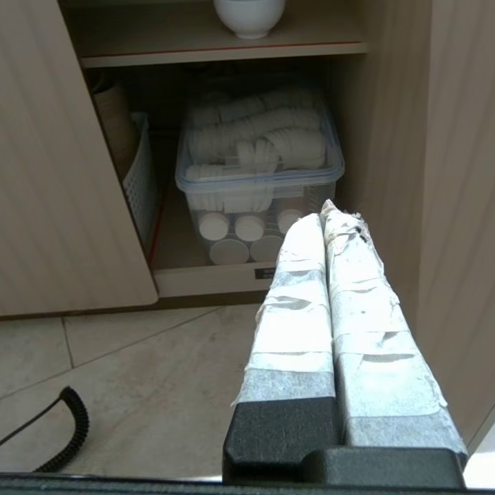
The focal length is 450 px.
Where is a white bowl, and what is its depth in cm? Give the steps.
Position in the image: (244, 21)
Endpoints: (221, 19), (279, 19)
Size in the image = 279 − 221 = 58 px
Real size ≈ 9.0 cm
Distance = focal length × real size / size in the image = 450 × 9.0 / 58 = 69.8 cm
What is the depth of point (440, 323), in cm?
53.3
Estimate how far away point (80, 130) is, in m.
0.612
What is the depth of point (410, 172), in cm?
55.6
